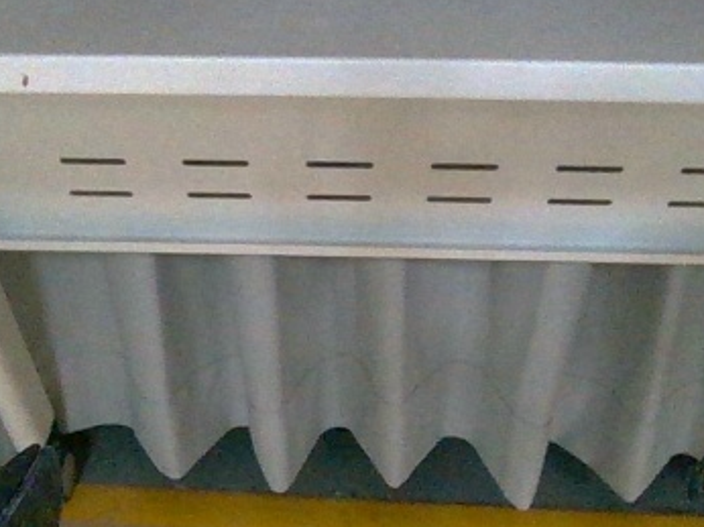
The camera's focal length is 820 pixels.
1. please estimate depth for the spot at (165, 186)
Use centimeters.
61.5 cm
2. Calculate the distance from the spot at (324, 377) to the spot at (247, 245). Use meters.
0.199 m
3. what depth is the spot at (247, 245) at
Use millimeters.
642 mm
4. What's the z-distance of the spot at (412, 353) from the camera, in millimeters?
738 mm
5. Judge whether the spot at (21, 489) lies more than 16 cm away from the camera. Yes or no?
no
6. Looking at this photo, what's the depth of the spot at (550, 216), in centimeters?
64.1 cm
